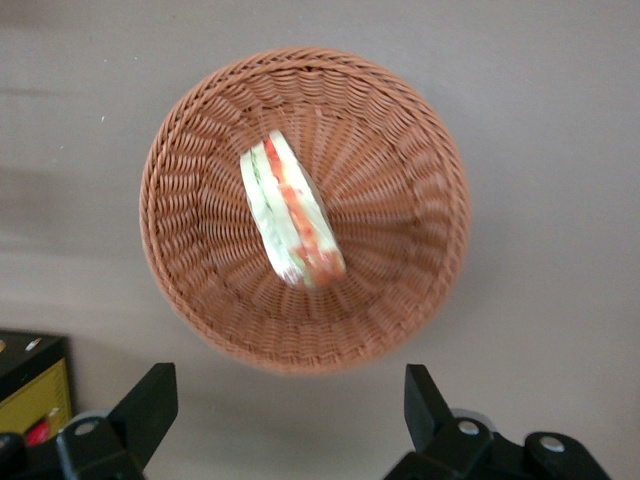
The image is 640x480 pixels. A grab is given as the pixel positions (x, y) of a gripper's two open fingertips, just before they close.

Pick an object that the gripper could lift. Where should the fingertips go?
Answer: [[263, 271], [340, 202]]

